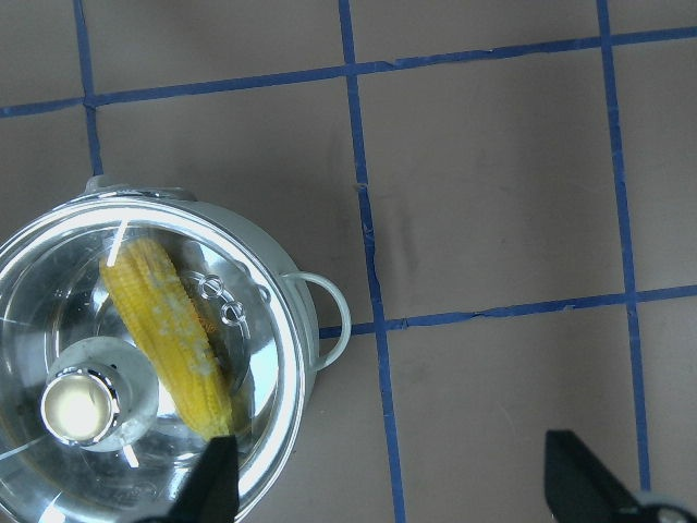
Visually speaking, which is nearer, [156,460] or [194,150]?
[156,460]

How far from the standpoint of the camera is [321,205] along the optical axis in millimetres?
464

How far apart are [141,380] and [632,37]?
1.631 ft

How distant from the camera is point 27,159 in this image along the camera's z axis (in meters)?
0.461

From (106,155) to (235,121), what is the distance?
12.3 centimetres

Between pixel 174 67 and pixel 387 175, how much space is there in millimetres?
217

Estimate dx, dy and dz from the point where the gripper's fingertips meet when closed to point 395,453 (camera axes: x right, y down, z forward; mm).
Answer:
(28, 125, 315)

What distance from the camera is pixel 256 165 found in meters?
0.462

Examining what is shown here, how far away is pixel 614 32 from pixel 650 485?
42.7cm

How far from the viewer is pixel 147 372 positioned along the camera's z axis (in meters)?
0.308

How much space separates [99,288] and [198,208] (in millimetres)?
135

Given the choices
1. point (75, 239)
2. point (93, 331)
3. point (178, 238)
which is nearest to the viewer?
point (75, 239)

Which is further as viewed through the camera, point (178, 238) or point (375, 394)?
point (375, 394)

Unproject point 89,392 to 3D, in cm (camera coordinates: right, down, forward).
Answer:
(-14.7, 7.4, 27.8)

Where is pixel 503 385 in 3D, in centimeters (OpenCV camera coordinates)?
(14.0, 11.9, 47.2)

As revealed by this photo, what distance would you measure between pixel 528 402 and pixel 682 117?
11.82 inches

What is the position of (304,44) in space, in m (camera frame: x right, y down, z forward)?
(-0.046, -0.195, 0.458)

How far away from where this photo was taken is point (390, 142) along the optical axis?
0.462m

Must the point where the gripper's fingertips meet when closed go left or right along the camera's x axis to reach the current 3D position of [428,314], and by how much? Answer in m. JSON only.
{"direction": "right", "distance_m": 0.058}

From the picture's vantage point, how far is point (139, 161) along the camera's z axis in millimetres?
462

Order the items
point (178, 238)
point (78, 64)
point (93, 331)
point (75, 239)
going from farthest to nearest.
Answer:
point (78, 64)
point (93, 331)
point (178, 238)
point (75, 239)

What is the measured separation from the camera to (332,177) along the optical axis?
1.520 ft

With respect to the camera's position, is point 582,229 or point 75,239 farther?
point 582,229

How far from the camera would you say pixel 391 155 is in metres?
0.463

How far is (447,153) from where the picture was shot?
0.463 meters

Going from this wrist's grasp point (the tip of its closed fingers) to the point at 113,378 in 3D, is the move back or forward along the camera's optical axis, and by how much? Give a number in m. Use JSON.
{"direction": "forward", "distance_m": 0.128}

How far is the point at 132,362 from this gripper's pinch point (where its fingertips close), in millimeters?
206
